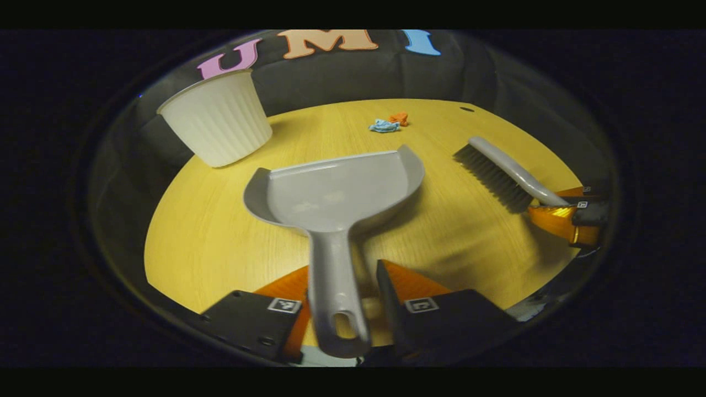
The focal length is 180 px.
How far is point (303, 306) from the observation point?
0.259ft

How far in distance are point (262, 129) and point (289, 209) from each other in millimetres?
273

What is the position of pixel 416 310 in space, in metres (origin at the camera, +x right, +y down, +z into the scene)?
(0.031, 0.059, 0.067)

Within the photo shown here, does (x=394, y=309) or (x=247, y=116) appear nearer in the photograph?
(x=394, y=309)

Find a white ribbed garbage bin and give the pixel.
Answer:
[214,127]

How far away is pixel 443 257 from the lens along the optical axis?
0.139 meters

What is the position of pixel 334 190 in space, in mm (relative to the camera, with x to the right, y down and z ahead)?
(-20, -17, 207)

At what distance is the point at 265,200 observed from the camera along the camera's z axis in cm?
20.5

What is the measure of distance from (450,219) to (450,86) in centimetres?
81.8

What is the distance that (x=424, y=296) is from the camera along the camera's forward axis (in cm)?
8.1

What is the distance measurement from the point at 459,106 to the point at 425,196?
591 millimetres

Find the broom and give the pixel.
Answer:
[499, 174]

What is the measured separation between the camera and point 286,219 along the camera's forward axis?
0.185m

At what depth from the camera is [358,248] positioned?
15.6 centimetres

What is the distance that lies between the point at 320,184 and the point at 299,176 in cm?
4.0

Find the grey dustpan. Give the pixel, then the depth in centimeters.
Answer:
[336, 189], 20.7 centimeters

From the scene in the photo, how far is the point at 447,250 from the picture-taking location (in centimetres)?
14.3

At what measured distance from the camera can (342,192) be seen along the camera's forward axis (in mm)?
204

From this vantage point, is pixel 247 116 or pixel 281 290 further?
pixel 247 116

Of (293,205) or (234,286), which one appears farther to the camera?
(293,205)
